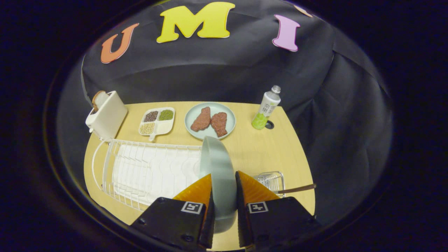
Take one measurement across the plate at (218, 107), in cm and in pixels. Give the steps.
True span ~ 21.8 cm
Opposite edges: (184, 121), (235, 120)
Apparent span = sqrt((235 - 184)**2 + (121 - 120)**2) = 51 px
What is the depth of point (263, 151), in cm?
42.2
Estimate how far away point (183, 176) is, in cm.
30.4
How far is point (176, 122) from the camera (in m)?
0.460
